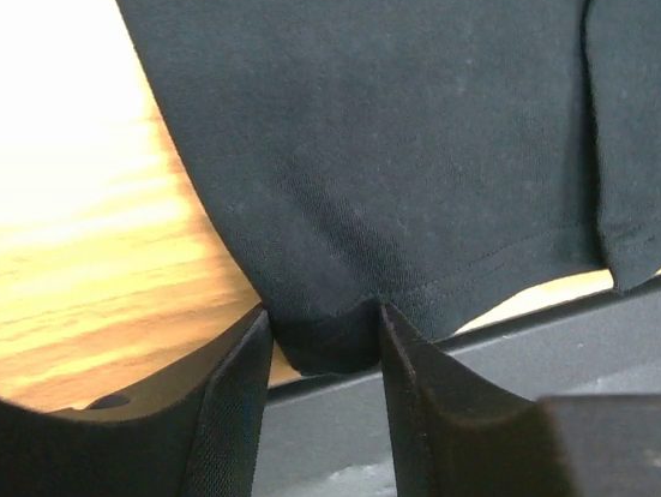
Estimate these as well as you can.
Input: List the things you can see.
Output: Dark fabric, wooden surface, gripper fingers, grey area below
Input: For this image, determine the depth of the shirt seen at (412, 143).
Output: The shirt seen at (412, 143) sits 14 cm from the camera.
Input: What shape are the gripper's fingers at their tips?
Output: Tapered, narrowing toward the tips
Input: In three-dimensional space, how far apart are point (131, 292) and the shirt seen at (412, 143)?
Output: The Euclidean distance from point (131, 292) to the shirt seen at (412, 143) measures 9 cm.
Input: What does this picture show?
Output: A gripper's two dark fingers are at the hemmed corner of a dark piece of clothing or cloth lying on a light wooden surface.
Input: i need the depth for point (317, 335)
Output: Measured from the camera, point (317, 335) is 15 cm away.
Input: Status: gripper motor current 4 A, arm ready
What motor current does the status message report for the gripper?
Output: 4 A
